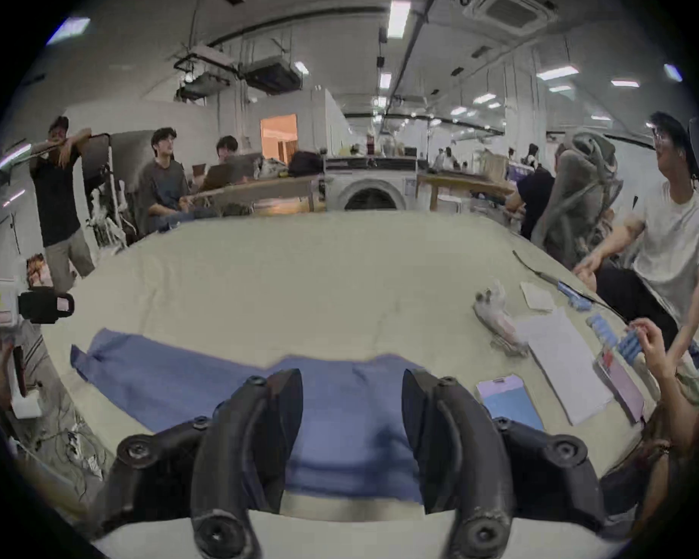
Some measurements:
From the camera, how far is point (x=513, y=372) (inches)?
9 in
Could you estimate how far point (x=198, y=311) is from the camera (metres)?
0.35 m
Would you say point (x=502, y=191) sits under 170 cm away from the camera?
yes
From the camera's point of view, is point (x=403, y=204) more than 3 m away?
no
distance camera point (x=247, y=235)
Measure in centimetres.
77 cm
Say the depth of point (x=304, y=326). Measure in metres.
0.33 m
